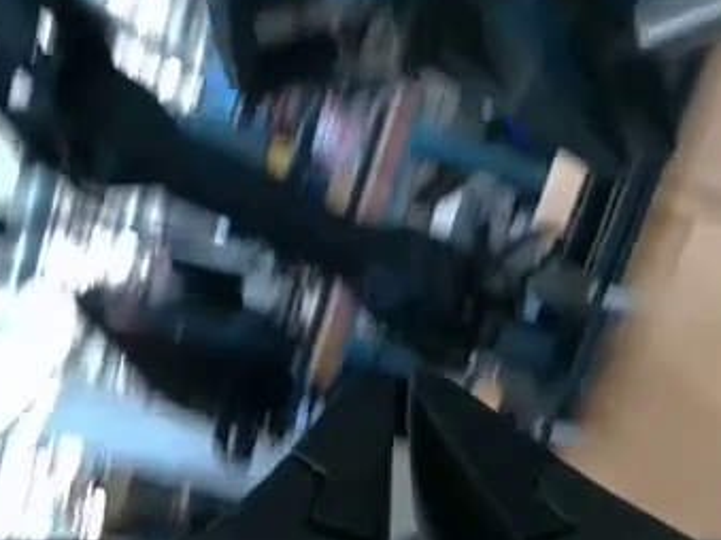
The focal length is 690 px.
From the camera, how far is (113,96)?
39.5cm

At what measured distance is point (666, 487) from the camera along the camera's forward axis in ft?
1.287

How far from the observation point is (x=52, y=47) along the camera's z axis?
364 mm

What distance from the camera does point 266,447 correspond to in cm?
190.0

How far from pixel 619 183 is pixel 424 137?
129.3 centimetres

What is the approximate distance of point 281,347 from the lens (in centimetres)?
200.8

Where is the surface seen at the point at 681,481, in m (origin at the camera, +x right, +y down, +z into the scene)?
(0.176, 0.117, 0.382)

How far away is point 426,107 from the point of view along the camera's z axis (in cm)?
172.3

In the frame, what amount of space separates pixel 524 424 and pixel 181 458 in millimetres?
3516

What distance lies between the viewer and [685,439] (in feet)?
1.280

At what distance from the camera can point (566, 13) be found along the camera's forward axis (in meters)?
0.195

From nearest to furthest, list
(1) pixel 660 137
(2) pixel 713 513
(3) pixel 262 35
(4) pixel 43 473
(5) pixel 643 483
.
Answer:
(1) pixel 660 137
(3) pixel 262 35
(2) pixel 713 513
(5) pixel 643 483
(4) pixel 43 473

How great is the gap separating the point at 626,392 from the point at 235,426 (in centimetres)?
155.6

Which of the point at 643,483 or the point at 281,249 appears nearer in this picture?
the point at 643,483

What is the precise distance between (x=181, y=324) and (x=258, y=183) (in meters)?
1.572

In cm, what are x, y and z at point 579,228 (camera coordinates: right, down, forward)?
(17.0, -3.2, 54.3)

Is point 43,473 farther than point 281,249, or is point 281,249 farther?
point 43,473

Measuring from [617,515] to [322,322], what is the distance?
71.36 inches

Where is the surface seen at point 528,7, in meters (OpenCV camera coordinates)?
(0.048, -0.075, 0.200)

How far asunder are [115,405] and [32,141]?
350.3 centimetres

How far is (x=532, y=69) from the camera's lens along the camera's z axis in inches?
7.87

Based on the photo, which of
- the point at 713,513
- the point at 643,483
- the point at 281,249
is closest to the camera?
the point at 713,513

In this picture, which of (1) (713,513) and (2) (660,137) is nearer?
(2) (660,137)
